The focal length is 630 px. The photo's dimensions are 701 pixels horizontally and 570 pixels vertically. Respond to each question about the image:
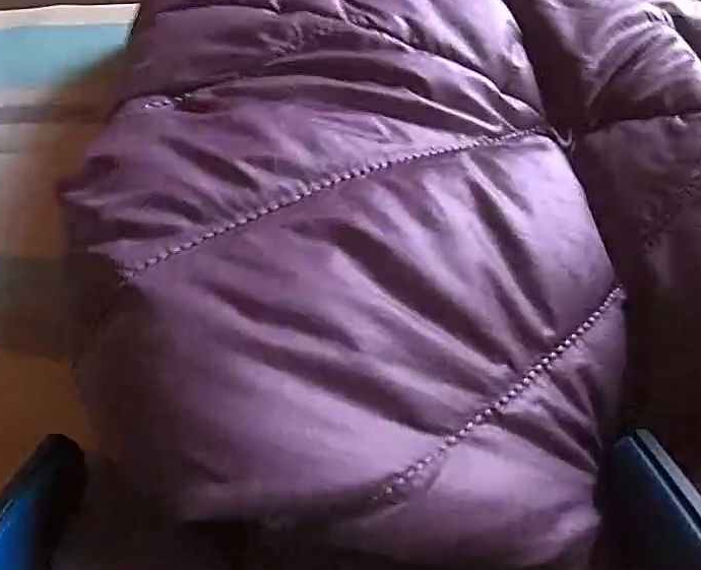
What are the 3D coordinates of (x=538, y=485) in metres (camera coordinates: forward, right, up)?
(0.089, 0.029, -0.031)

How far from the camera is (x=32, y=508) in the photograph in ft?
0.283

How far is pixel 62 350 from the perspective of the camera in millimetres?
126

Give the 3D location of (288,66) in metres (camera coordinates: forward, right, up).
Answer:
(0.115, -0.012, 0.042)

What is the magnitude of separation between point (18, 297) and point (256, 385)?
8.5 cm

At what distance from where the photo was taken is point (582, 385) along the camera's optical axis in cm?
9.8

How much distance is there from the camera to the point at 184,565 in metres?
0.089

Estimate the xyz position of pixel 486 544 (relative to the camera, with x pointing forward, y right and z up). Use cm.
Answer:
(8.3, 2.0, -3.7)

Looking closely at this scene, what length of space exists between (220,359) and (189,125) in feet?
0.150

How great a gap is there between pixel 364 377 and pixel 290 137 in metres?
0.043

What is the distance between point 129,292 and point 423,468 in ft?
0.157

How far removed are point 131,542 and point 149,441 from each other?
1.04 inches

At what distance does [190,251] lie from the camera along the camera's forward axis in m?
0.089

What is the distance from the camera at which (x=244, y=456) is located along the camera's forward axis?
0.077 meters

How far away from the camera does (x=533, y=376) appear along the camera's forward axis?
0.094m

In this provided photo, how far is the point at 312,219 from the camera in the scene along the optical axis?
0.093 m

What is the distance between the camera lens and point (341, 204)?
9.5 cm

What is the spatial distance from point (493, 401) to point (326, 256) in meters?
0.033

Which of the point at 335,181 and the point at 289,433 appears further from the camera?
the point at 335,181
